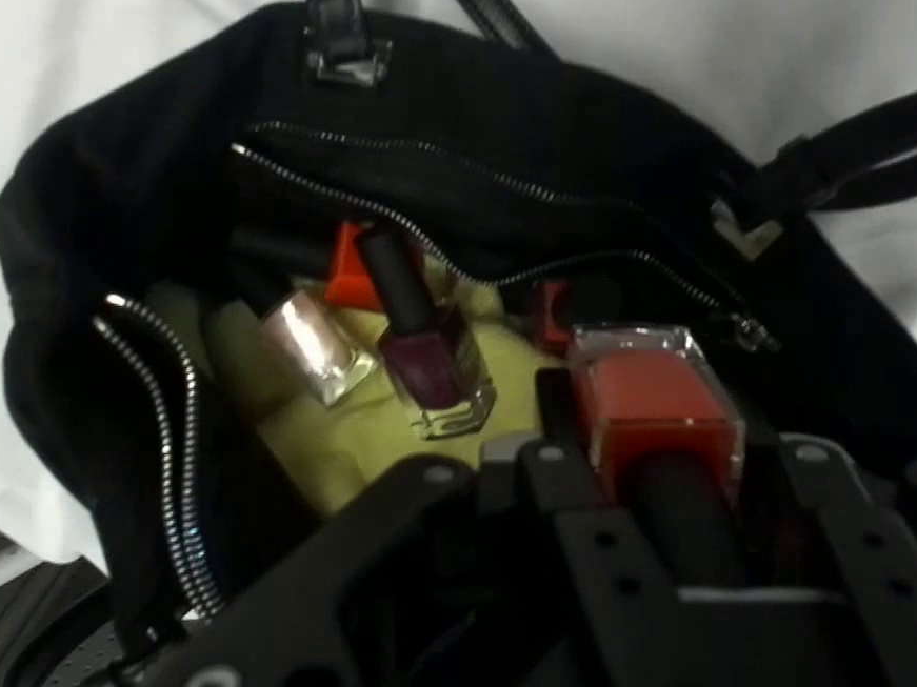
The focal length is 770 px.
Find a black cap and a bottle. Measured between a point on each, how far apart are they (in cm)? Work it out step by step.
Black cap: at (382, 243), depth ≈ 25.8 cm
Bottle: at (430, 348), depth ≈ 26.7 cm
Difference across the image ≈ 3.9 cm
Depth difference = 26.7 − 25.8 = 0.9 cm
Total distance = √(difference across the image² + depth difference²) = √(3.9² + 0.9²) = 4.0 cm
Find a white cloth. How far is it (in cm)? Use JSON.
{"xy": [780, 27], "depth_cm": 27.6}
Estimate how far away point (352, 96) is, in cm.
23.8
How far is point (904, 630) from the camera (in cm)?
8.0
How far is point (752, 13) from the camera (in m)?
0.276
